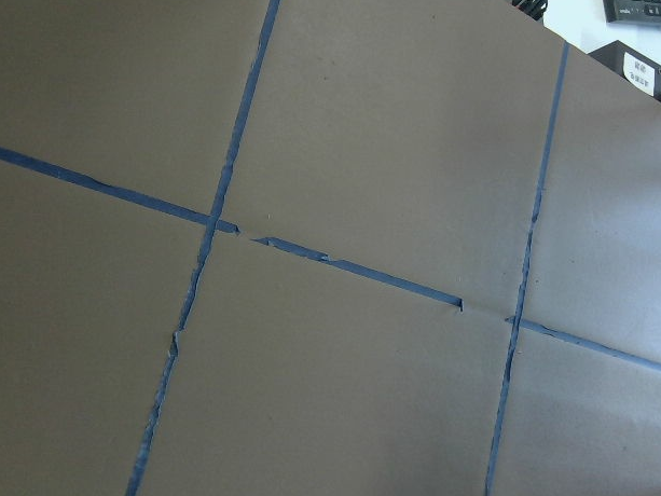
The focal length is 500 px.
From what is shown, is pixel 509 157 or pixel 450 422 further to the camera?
pixel 509 157

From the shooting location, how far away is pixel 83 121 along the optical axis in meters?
0.430

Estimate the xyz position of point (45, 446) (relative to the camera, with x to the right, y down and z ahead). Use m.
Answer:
(-0.229, 0.160, 0.400)

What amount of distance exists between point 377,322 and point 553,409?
11.23 inches

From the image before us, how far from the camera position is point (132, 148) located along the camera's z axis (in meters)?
0.446

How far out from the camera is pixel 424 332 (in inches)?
22.31

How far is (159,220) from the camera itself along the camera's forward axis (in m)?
0.451

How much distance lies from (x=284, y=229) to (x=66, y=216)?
19.4cm

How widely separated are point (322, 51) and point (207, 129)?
0.518ft

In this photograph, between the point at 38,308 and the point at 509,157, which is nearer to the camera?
the point at 38,308

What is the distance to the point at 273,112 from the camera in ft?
1.663

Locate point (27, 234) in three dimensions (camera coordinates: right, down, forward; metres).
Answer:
(-0.247, -0.011, 0.406)

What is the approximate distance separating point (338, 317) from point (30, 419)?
0.934ft

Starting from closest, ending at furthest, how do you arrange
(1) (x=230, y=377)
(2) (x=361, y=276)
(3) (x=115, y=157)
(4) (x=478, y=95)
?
1. (3) (x=115, y=157)
2. (1) (x=230, y=377)
3. (2) (x=361, y=276)
4. (4) (x=478, y=95)

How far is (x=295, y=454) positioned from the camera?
49.1 centimetres

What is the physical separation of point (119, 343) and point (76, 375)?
1.62 inches

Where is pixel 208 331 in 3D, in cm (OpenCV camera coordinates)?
(-11.3, 7.7, 46.3)

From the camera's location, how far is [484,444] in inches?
23.30

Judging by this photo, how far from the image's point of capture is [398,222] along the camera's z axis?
0.562m

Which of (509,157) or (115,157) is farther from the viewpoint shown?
(509,157)

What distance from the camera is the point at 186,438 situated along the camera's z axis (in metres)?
0.447

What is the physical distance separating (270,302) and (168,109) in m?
0.204

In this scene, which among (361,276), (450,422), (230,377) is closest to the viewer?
(230,377)
